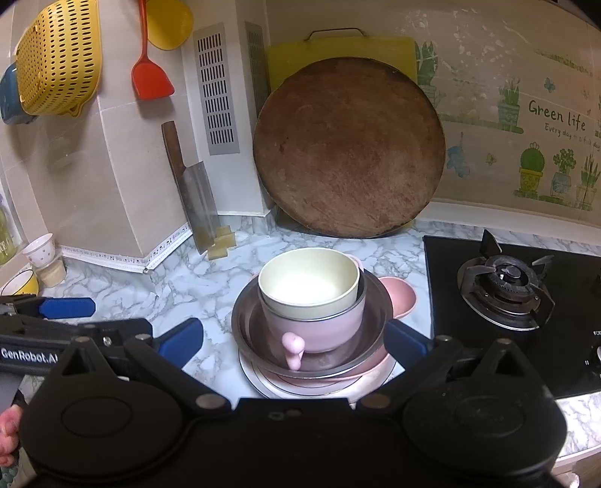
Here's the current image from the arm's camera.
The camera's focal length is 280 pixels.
**Question:** Camera distance of the spot at (455,333)? Use mm.
**Answer:** Approx. 343 millimetres.

**Question:** Order the stove seen at (488,338) and the spot at (129,247) by distance to the camera: which is closest?
**Answer:** The stove seen at (488,338).

**Question:** Order the spot at (166,428) and the spot at (130,56) by distance to the camera: which is closest?
**Answer:** The spot at (166,428).

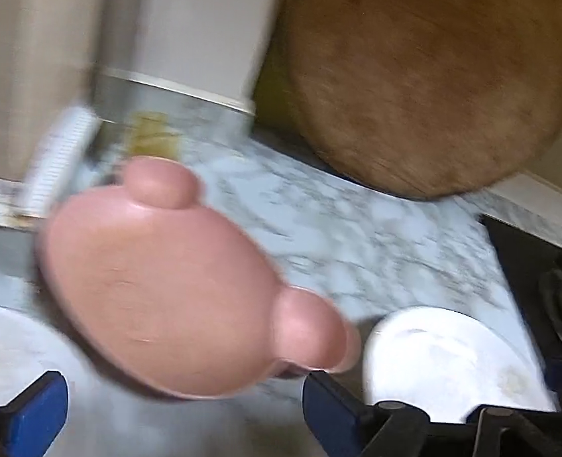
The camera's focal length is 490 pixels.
**Question:** Camera distance of the round wooden cutting board seen at (437,38)? Use mm.
**Answer:** Approx. 463 millimetres.

**Question:** Order the pink bear-shaped plate seen at (172,284) and the spot at (317,40) by distance to the camera: which is closest?
**Answer:** The pink bear-shaped plate seen at (172,284).

**Question:** Order the spot at (133,255) and the spot at (500,10) by distance to the camera: which is closest?
**Answer:** The spot at (133,255).

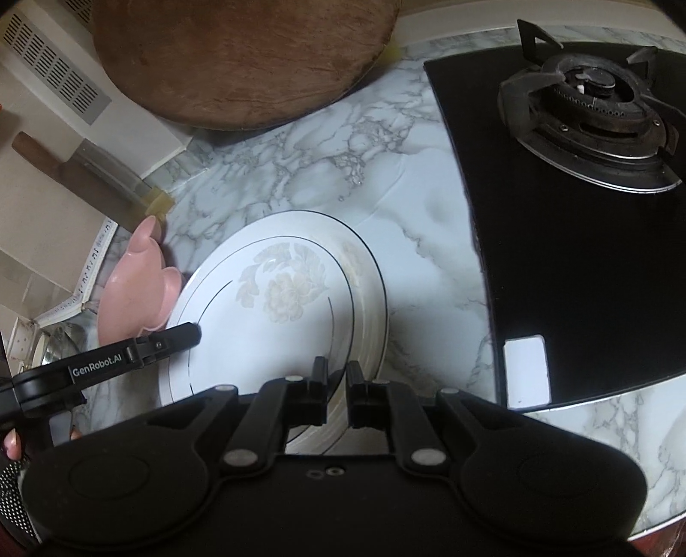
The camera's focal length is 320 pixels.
**Question:** Camera distance of the black gas hob seen at (579,214)? Use mm.
**Answer:** Approx. 165 millimetres.

**Question:** Order the spot at (421,88) and the plates seen at (137,291) by distance to the camera: which is closest?
**Answer:** The spot at (421,88).

**Question:** Order the cleaver seen at (86,172) and the spot at (510,153) by distance to the camera: which is closest?
**Answer:** The spot at (510,153).

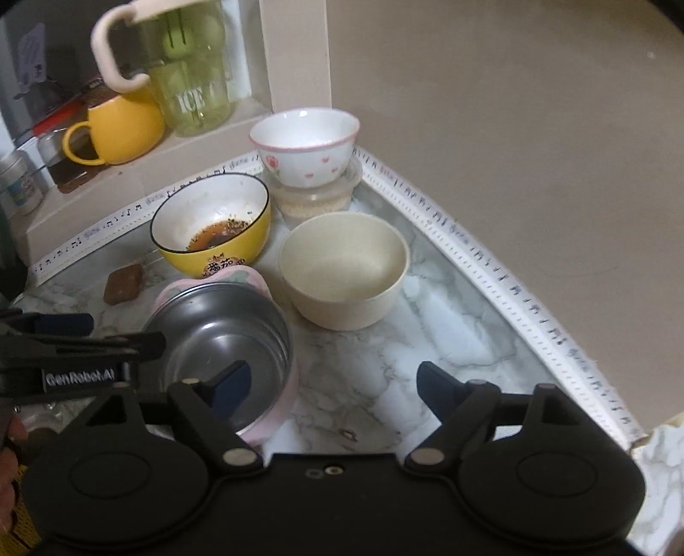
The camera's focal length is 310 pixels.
**Question:** Camera distance of the cream bowl seen at (342,265)? Use mm.
**Answer:** Approx. 338 millimetres.

**Question:** Order the green jug seen at (187,86) and the spot at (308,537) by distance to the camera: which is closest?
**Answer:** The spot at (308,537).

**Question:** Order the spot at (115,515) and the spot at (526,110) by distance to the camera: which is closest?
**Answer:** The spot at (115,515).

